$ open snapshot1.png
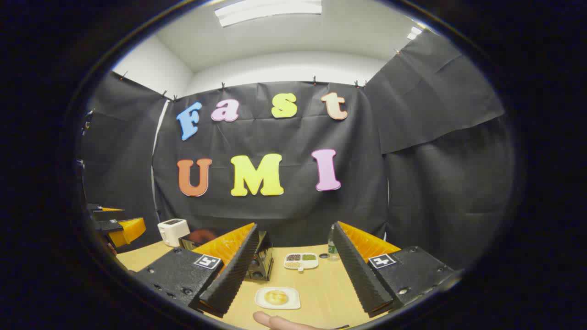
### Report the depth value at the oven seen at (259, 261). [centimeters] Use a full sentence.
The camera depth at the oven seen at (259, 261) is 39.4 centimetres.

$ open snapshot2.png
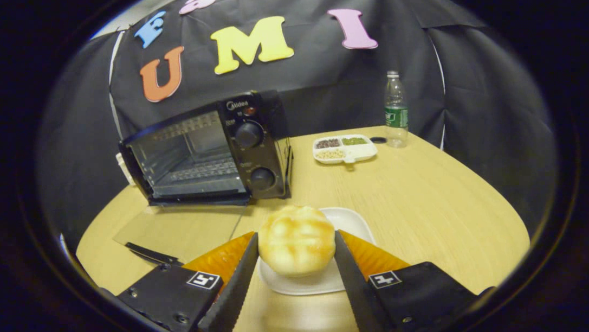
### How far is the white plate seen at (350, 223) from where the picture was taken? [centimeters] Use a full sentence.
The z-distance from the camera to the white plate seen at (350, 223) is 23.0 centimetres.

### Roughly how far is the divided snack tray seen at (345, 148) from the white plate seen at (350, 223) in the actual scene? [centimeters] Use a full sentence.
Taking depth into account, the divided snack tray seen at (345, 148) and the white plate seen at (350, 223) are 25.7 centimetres apart.

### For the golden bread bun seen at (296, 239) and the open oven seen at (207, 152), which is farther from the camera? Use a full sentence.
Of the golden bread bun seen at (296, 239) and the open oven seen at (207, 152), the one with the larger depth is the open oven.

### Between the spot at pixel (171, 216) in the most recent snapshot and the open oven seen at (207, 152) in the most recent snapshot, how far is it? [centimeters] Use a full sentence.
The distance separating the open oven seen at (207, 152) in the most recent snapshot and the spot at pixel (171, 216) in the most recent snapshot is roughly 23.8 centimetres.

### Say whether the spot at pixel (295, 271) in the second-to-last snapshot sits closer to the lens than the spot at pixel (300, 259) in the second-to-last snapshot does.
yes

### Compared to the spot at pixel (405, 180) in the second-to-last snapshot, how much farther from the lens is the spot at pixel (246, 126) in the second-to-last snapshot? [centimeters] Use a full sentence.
Along the viewing axis, the spot at pixel (246, 126) in the second-to-last snapshot lies beyond the spot at pixel (405, 180) in the second-to-last snapshot by 25.8 centimetres.

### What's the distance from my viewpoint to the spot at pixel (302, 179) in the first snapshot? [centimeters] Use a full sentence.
The spot at pixel (302, 179) in the first snapshot lies at roughly 95.0 centimetres from the camera.

